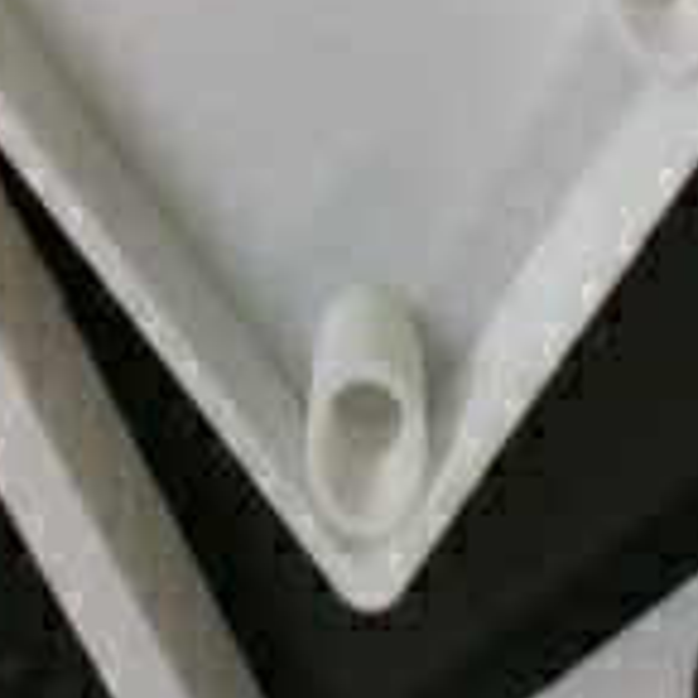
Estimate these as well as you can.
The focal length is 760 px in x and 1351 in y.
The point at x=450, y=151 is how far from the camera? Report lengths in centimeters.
21.2 centimeters
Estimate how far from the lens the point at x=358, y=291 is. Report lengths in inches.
8.8 inches
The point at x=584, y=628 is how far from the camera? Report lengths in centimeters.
25.5 centimeters
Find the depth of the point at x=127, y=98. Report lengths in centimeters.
21.1 centimeters
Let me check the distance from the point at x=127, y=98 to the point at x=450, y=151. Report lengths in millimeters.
91 millimeters
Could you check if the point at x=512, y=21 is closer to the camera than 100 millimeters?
no
